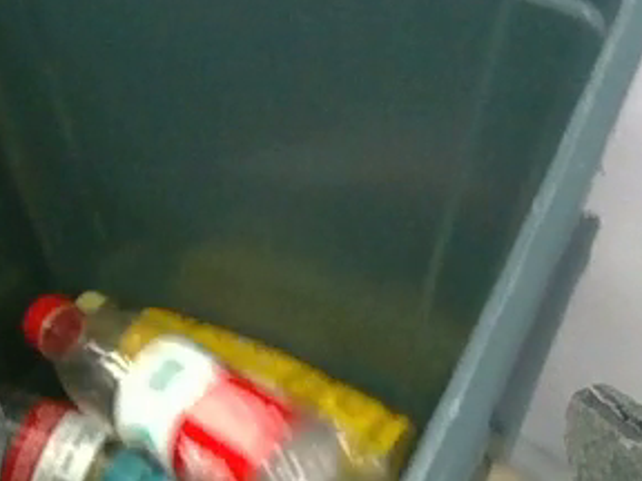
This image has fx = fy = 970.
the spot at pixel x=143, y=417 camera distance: 48.1 cm
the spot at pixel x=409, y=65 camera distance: 36.8 cm
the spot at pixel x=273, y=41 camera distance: 39.2 cm
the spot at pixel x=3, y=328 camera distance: 55.0 cm
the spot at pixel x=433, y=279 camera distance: 44.5 cm
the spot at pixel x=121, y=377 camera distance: 50.2 cm
